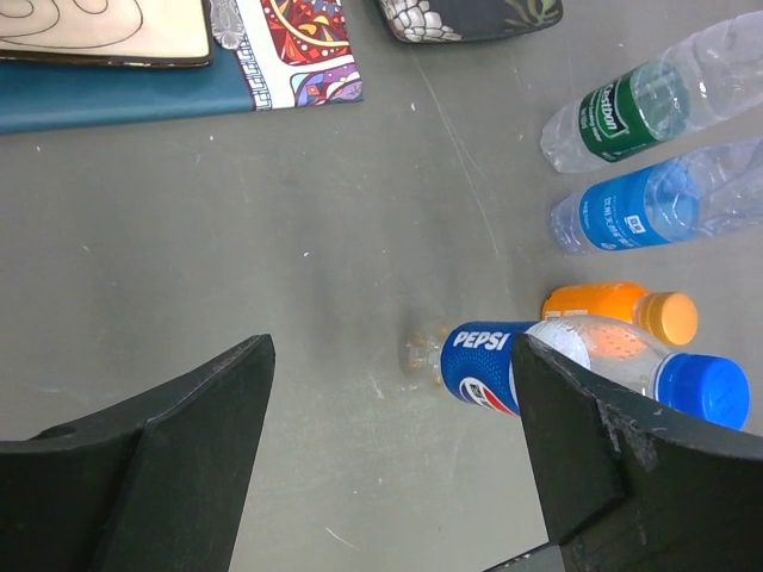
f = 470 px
Q1. Left/right offset of the green label near [632, 110] with respect to the end effector? [meters]
A1. right 0.182

Q2. how much further does the gripper need to advance to be level with the green label near [632, 110]
[meters] Leave out the unit.
A2. 0.248

